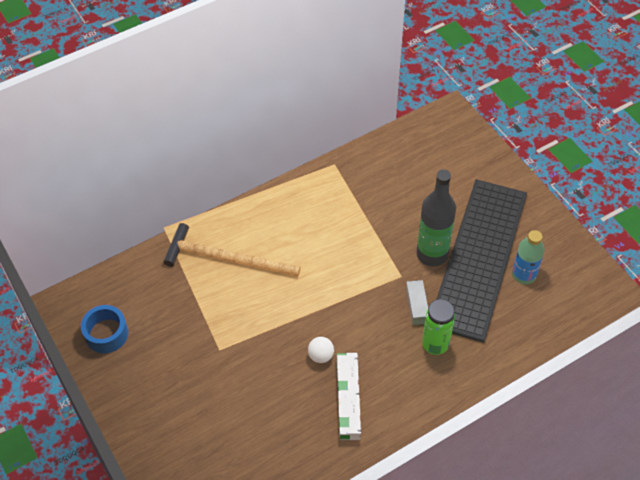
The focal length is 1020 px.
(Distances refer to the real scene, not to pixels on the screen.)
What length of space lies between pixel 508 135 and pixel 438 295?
1.454 m

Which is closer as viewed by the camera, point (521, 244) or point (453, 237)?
point (521, 244)

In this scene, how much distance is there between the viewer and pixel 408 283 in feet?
7.609

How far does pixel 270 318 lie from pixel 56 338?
1.583ft

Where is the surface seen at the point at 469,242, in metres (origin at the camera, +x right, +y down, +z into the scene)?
(0.353, 0.006, 2.400)

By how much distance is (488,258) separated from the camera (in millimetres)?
2375

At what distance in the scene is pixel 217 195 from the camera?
293.8cm

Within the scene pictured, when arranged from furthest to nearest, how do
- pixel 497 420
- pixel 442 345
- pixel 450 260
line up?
1. pixel 450 260
2. pixel 442 345
3. pixel 497 420

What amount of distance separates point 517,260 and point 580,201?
4.095 feet

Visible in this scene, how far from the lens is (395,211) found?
2474mm

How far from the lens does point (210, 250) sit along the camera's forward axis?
7.826 ft

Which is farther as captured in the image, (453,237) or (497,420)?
(453,237)

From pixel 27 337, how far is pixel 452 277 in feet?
4.928

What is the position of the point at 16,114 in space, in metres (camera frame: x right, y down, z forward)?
(-0.685, -0.283, 2.295)

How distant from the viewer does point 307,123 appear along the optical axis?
2.919 m

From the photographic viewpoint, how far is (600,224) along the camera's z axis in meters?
3.408

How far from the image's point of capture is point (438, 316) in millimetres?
2138
